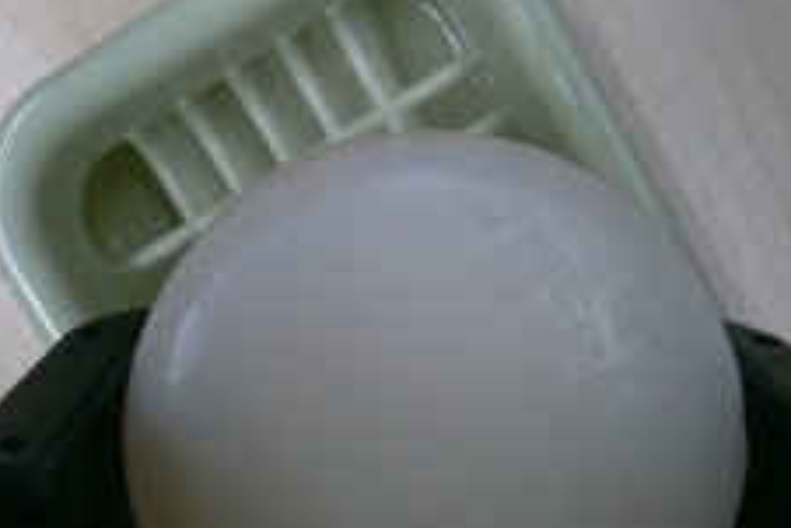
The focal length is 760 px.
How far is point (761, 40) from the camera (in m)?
0.13
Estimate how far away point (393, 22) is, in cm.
11.3
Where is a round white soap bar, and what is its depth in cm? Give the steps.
Position in the image: (435, 428)
Edges: (127, 426), (740, 426)
Size in the image = 740 − 127 = 613 px
Actual size ≈ 6.1 cm
Depth = focal length × actual size / size in the image = 760 × 6.1 / 613 = 7.6 cm
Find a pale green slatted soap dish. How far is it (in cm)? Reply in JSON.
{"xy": [379, 26], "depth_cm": 11.3}
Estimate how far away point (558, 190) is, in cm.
7.0
